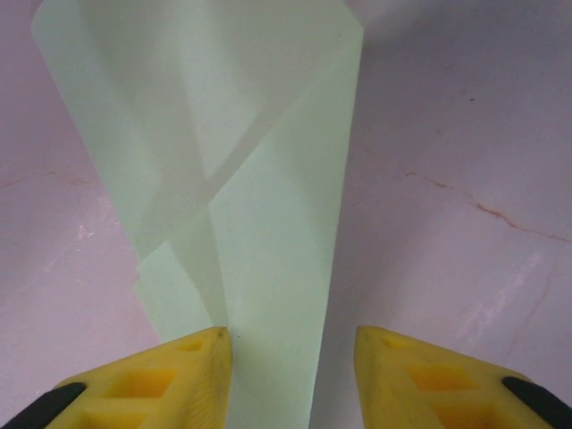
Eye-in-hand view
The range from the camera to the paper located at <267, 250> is 0.12 metres.
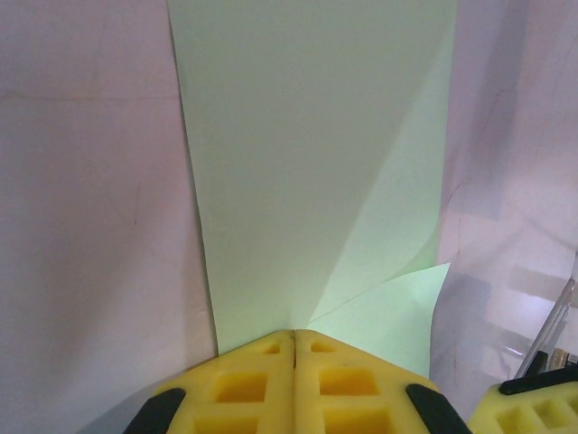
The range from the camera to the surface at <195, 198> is 0.07 metres.
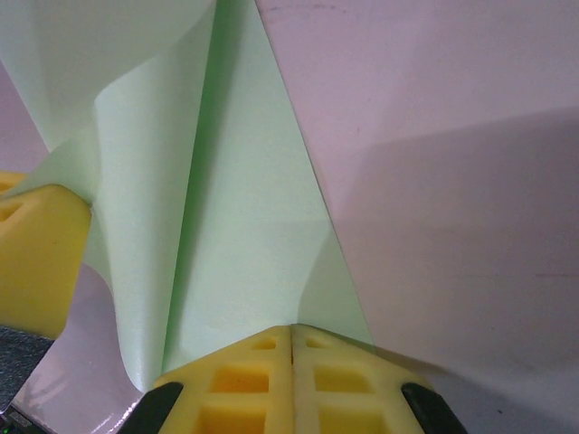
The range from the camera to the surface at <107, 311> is 0.15 metres.
